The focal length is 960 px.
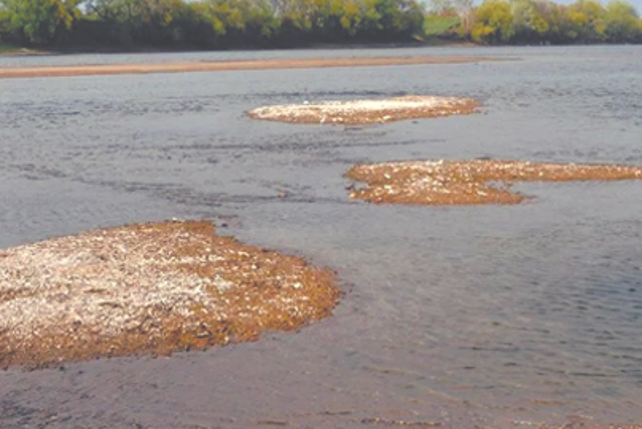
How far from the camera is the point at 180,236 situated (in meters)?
18.9

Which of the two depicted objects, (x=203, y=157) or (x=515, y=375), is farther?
(x=203, y=157)

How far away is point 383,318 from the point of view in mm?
13881

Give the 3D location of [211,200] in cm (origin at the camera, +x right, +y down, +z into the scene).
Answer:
(-274, -37, 2437)

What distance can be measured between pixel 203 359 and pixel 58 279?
409cm

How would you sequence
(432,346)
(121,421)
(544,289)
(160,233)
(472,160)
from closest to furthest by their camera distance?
(121,421) → (432,346) → (544,289) → (160,233) → (472,160)

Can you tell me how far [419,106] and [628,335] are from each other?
35.4 metres

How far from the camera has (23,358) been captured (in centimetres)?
1251

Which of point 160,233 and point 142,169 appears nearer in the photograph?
point 160,233

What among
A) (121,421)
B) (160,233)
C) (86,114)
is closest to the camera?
(121,421)

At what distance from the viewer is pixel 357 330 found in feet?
43.7

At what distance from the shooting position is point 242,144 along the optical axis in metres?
36.4

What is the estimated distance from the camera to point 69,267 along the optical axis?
16202mm

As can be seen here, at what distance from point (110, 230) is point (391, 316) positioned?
25.9 feet

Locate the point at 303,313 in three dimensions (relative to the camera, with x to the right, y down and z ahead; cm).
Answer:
(-24, 142, 1402)

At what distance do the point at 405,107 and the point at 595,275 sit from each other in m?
31.3

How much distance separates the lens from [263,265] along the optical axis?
16.5 m

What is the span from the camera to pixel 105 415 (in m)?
10.8

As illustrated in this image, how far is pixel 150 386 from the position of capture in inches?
454

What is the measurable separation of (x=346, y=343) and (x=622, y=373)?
359 centimetres

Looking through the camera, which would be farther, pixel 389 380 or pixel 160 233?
pixel 160 233

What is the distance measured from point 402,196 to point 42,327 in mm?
11738

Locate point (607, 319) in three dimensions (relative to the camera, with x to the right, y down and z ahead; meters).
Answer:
(4.06, 1.50, 13.38)
